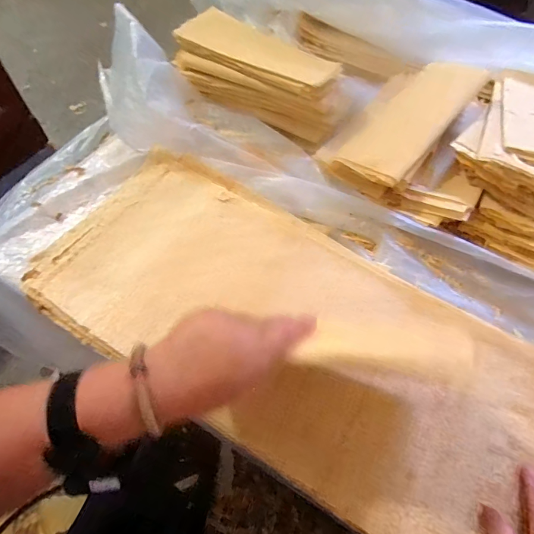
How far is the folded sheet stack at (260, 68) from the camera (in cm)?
64.0
